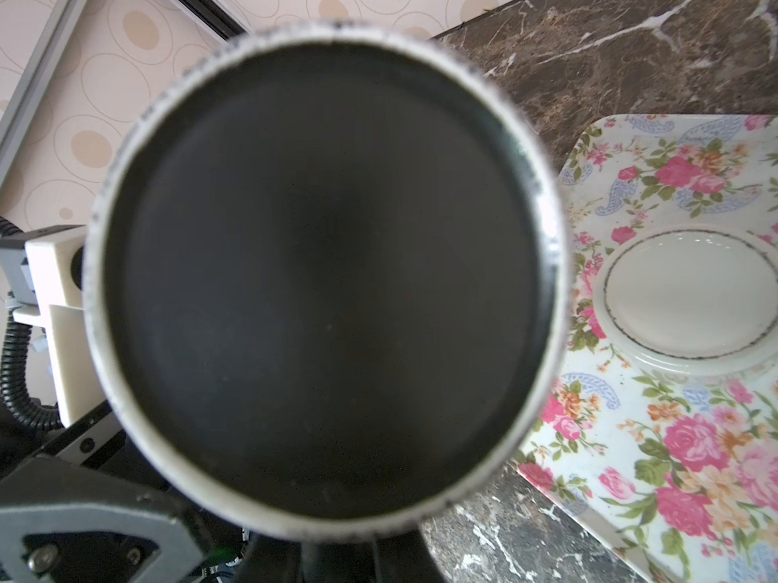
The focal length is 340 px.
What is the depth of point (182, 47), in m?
0.661
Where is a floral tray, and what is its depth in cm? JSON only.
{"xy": [685, 472], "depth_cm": 22.1}
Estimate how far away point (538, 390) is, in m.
0.061
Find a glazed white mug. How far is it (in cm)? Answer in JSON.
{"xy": [699, 299], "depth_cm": 18.1}
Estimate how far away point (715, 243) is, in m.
0.184
